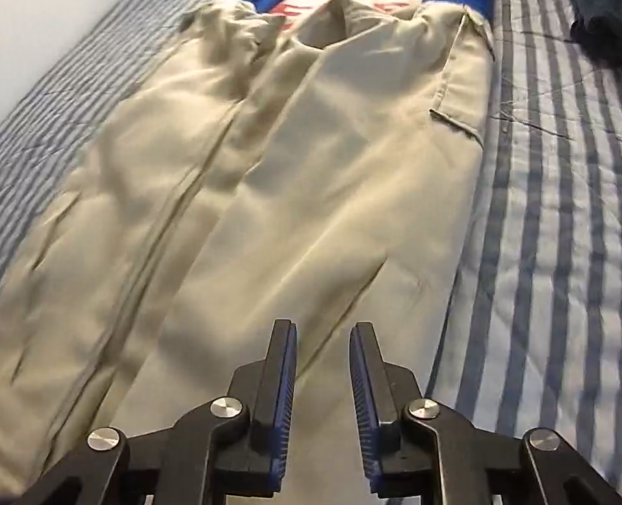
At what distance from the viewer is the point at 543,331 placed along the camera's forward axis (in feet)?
0.58

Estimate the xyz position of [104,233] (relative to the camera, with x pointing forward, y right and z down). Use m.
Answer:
(0.249, -0.140, -0.011)

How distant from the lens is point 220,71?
310 millimetres

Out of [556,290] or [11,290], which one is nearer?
[556,290]

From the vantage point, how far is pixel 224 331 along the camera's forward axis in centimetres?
19.8

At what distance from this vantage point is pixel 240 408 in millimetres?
76

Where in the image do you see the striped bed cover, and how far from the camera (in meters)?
(606, 260), 0.184 meters

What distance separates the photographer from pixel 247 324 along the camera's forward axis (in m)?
0.20

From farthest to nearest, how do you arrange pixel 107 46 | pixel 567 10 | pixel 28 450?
pixel 107 46, pixel 567 10, pixel 28 450

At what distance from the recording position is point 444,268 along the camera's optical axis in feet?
0.63

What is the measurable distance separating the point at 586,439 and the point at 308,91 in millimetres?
265

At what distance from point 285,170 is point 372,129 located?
6.2 centimetres

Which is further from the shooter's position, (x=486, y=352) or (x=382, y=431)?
(x=486, y=352)

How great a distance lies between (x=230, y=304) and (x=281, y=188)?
75mm

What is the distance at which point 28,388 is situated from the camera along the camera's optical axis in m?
0.19

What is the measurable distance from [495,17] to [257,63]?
246mm

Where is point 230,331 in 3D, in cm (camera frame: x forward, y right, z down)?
(19.8, -4.0, 4.0)

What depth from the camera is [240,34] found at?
305mm
